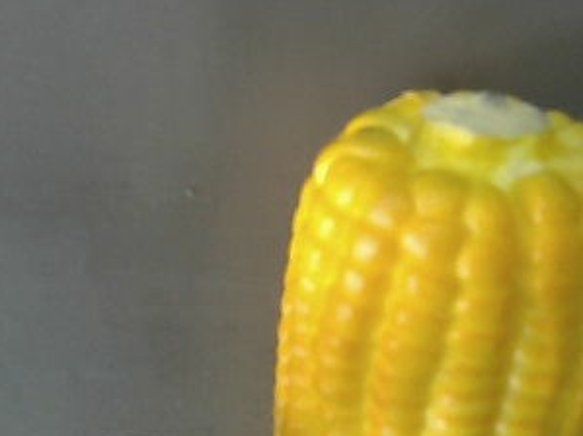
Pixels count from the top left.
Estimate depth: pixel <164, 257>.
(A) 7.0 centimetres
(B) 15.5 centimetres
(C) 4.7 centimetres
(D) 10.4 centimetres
(B)
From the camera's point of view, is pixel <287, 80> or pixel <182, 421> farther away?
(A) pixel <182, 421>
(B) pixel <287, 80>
(A)
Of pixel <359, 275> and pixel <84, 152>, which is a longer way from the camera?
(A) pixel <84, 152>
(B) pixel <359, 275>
(A)
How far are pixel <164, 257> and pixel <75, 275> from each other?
1.5 centimetres
